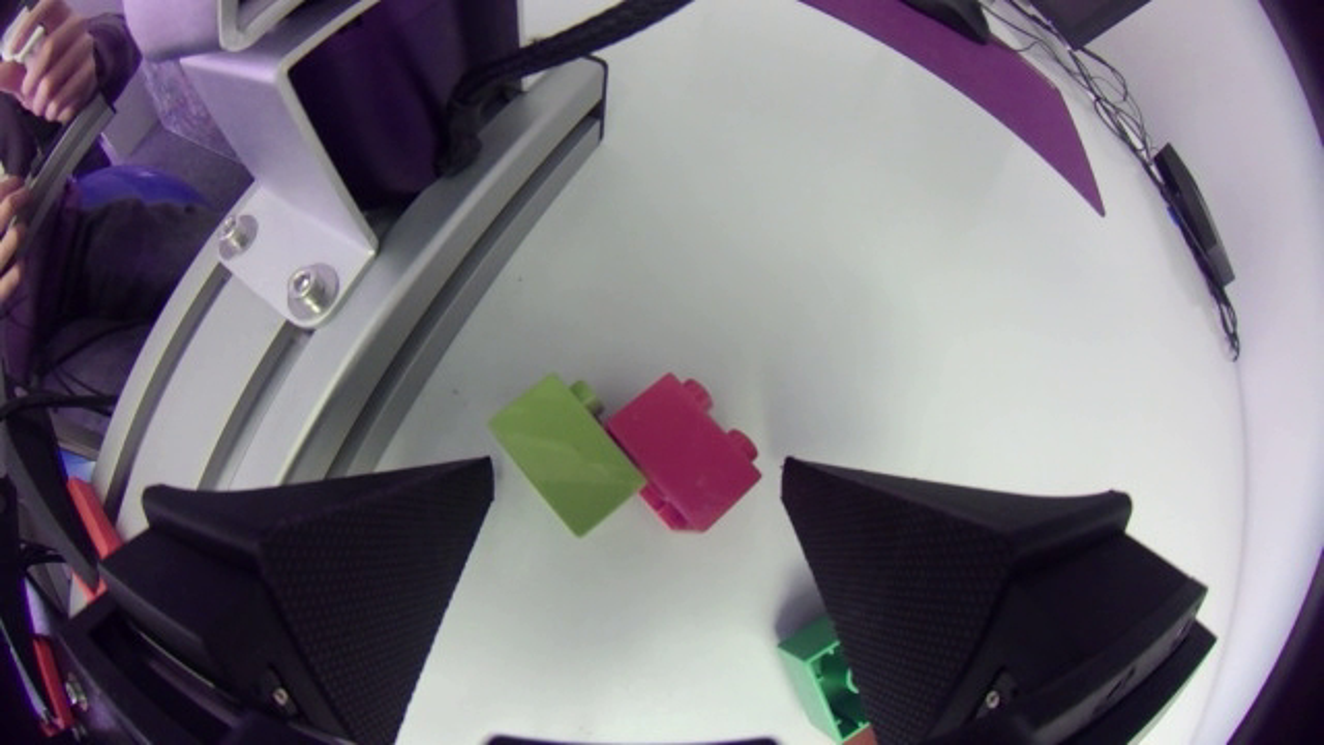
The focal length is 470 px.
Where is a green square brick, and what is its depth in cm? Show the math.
Position in the image: (567, 456)
Endpoints: (526, 391), (613, 507)
Span in pixels = √((613 - 526)² + (507 - 391)²) = 145 px
Actual span ≈ 3.0 cm
Depth = focal length · actual span / span in pixels = 470 · 3.0 / 145 = 9.7 cm
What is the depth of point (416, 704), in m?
0.09
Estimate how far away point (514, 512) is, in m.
0.12
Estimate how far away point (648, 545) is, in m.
0.12
